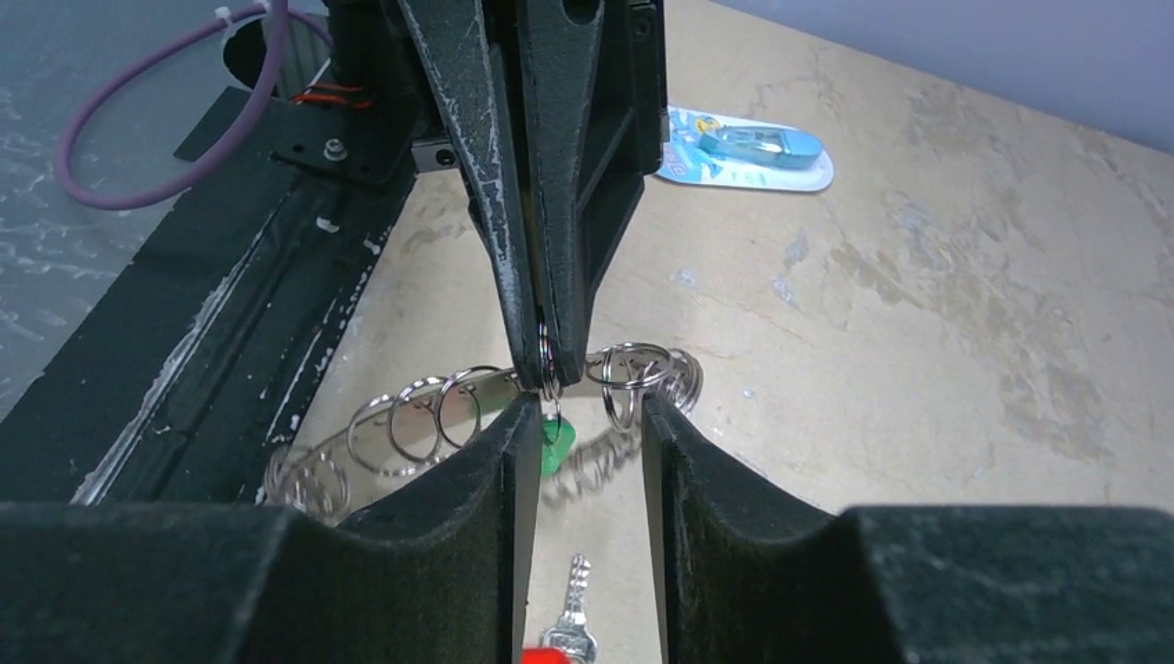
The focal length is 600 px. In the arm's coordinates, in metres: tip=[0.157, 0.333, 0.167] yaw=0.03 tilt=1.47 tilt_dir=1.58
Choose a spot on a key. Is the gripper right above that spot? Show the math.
Key: pixel (568, 637)
Going straight down, the gripper lands at: (523, 552)
Error right in the image: about 0.023 m
Error up in the image: about -0.035 m
Image right, in the arm's axes = (cos(yaw), sin(yaw)) = (cos(0.03), sin(0.03)) = (1.000, 0.030)
Image up, in the arm's axes = (-sin(yaw), cos(yaw)) = (-0.030, 1.000)
Move = error right * image right + error up * image up = 0.023 * (1.000, 0.030) + (-0.035) * (-0.030, 1.000) = (0.024, -0.034) m
New position = tip + move = (0.157, 0.333) + (0.024, -0.034) = (0.181, 0.299) m
Distance to move = sqrt(0.024^2 + (-0.034)^2) = 0.042 m
Lined up (within 0.02 m)? 0.042 >= 0.02, so no
